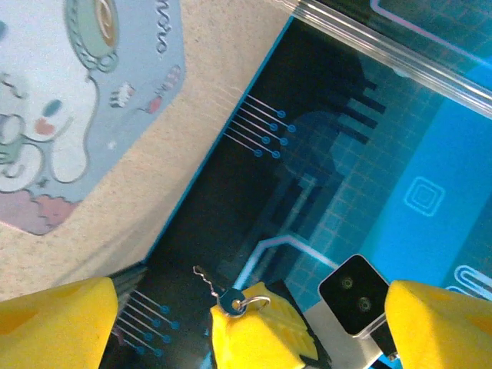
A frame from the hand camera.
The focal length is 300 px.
The key at 232,302 sits 13.9 cm from the camera.
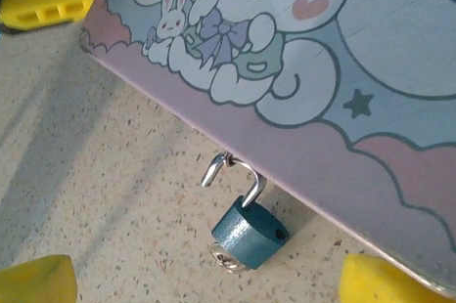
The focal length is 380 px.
The padlock at 249,230 sits 14.6 cm from the camera.
